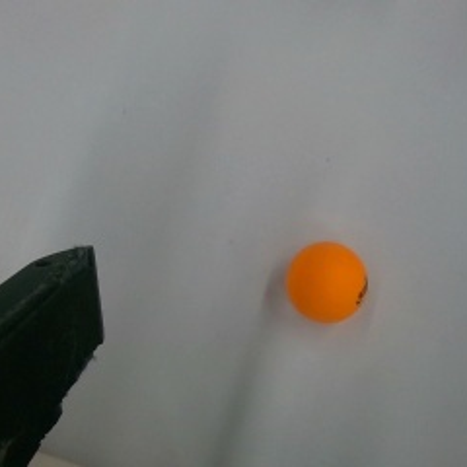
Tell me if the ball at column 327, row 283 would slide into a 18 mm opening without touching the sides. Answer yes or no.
no

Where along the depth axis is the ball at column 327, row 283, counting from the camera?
19.8 cm

